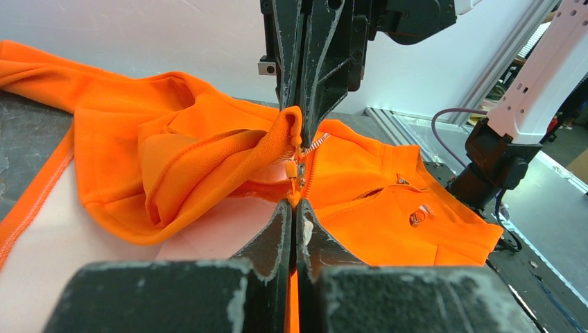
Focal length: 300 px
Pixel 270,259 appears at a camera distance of 0.077 metres.
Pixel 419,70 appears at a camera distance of 0.698 metres.
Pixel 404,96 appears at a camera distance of 0.737 metres.
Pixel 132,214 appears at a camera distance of 0.289 metres.
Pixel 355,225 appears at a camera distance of 0.372 metres.
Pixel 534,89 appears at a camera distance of 0.377 metres.
